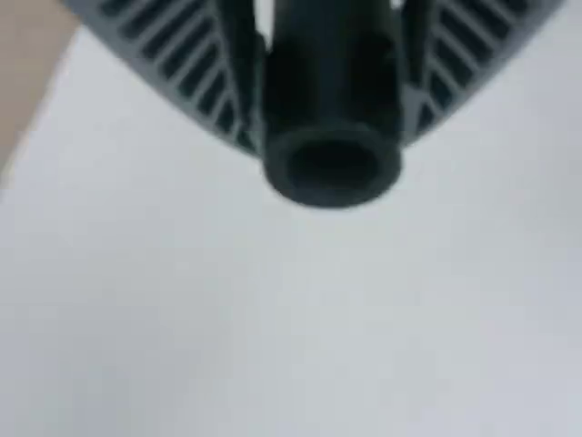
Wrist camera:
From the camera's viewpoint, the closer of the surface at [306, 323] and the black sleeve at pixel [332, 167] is the black sleeve at pixel [332, 167].
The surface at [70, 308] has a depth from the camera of 24.6 cm.
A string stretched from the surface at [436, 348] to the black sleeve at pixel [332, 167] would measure 25.0 cm.
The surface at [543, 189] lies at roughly 28.6 cm from the camera.
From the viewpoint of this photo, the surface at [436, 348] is 28.3 cm away.
